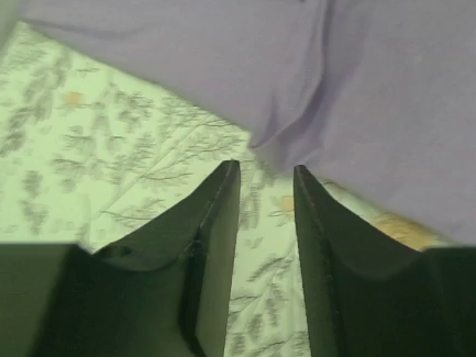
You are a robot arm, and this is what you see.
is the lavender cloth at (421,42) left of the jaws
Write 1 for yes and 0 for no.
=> 0
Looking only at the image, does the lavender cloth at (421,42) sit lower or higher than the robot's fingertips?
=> The lavender cloth at (421,42) is higher in the image.
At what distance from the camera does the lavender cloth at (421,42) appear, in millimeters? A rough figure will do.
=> The z-distance from the camera to the lavender cloth at (421,42) is 277 millimeters.
